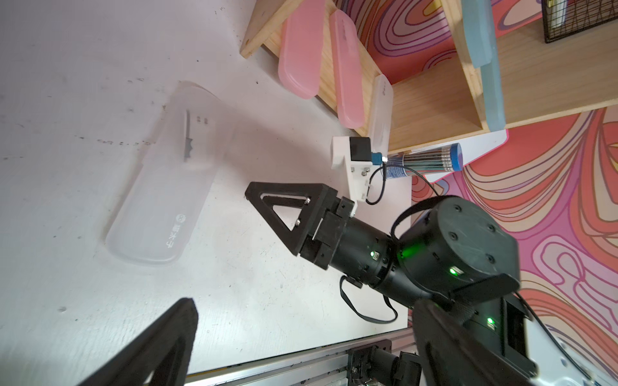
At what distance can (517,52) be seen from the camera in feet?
1.359

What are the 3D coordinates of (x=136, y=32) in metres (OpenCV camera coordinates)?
(-0.209, -0.178, 0.260)

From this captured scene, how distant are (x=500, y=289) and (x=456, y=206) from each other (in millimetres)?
62

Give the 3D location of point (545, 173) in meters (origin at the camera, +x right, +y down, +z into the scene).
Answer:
(0.697, -0.044, 0.638)

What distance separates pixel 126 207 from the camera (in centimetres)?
23.1

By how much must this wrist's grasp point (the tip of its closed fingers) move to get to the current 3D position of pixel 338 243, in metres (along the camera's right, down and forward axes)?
(0.026, -0.003, 0.107)

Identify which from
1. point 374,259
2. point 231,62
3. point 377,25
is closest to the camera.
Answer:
point 374,259

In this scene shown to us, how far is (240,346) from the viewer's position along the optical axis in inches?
12.46

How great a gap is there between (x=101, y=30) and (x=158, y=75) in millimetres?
59

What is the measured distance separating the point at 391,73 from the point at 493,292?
2.337 ft

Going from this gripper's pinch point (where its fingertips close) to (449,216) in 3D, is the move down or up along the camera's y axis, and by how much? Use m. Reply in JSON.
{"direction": "up", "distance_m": 0.031}

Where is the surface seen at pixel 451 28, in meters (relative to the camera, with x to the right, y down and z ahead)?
(0.172, -0.185, 0.263)

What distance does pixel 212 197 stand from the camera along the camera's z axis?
12.01 inches

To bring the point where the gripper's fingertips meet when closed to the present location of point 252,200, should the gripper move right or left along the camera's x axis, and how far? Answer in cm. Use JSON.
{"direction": "left", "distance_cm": 6.1}

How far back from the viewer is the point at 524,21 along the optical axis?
0.527 meters

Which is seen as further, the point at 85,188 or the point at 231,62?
the point at 231,62

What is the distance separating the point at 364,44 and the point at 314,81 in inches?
15.68

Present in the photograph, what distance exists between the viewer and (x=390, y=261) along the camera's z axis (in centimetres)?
21.1

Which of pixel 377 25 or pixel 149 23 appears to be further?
pixel 377 25

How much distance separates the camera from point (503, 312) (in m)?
0.195

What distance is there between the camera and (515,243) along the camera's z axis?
17.0cm

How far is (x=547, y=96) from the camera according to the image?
36.2cm

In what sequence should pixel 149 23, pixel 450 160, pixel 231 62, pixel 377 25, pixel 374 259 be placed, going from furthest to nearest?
pixel 377 25 > pixel 450 160 > pixel 231 62 > pixel 149 23 > pixel 374 259

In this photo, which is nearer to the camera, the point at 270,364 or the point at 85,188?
the point at 85,188

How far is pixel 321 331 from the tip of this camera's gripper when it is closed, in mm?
403

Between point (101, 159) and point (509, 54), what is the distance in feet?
2.229

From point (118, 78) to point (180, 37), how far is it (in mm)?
100
